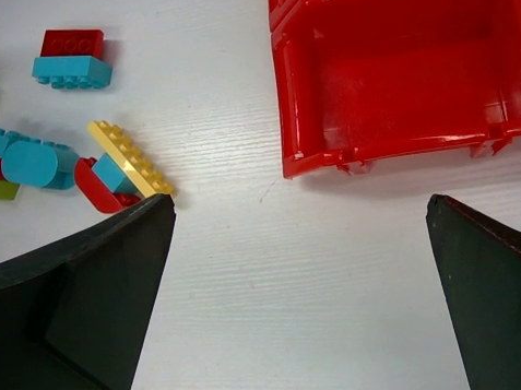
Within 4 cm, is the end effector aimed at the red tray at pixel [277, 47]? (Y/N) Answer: N
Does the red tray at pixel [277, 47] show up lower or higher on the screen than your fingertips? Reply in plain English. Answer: In the image, the red tray at pixel [277, 47] appears higher than the fingertips.
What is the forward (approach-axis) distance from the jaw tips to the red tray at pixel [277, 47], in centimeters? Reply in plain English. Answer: The approach-axis offset between the TCP and the red tray at pixel [277, 47] is 19.3 cm.
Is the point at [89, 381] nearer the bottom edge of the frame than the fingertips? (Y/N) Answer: Y.
